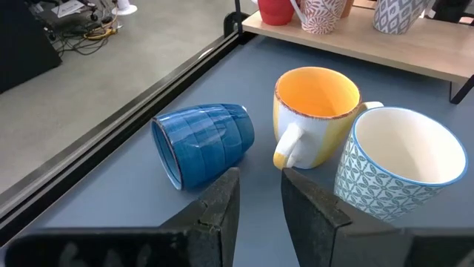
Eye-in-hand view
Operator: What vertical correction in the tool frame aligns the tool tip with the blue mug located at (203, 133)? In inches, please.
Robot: The up/down move of the end effector in its own frame that lines it up with the blue mug located at (203, 133) is 1.0 inches down.
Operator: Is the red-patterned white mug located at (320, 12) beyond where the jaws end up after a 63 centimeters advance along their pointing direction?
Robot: No
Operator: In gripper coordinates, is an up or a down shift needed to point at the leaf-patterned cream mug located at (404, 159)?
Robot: The gripper should go down.
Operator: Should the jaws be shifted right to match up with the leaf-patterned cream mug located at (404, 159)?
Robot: Yes
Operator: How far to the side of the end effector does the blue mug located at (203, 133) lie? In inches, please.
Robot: Probably 1.8 inches left.
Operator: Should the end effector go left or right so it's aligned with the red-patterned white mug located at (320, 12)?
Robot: Looks like right.
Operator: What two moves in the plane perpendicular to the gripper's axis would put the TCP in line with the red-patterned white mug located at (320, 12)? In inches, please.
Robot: The gripper should go 5.1 inches right and 4.6 inches up.
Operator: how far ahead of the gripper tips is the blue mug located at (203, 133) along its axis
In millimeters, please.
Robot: Approx. 131 millimeters.
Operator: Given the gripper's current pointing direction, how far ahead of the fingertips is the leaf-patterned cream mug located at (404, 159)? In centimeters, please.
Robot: 11.8 centimeters ahead.
